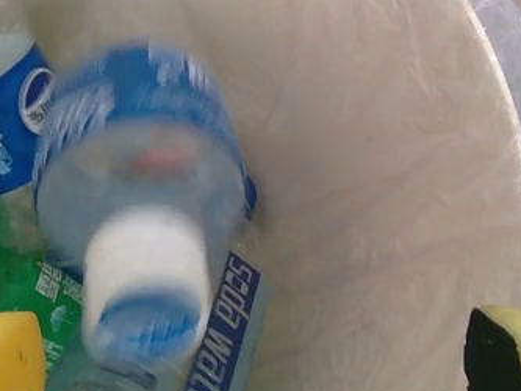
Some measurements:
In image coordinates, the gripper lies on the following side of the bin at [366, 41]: left.
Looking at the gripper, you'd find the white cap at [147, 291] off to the left in this shot.
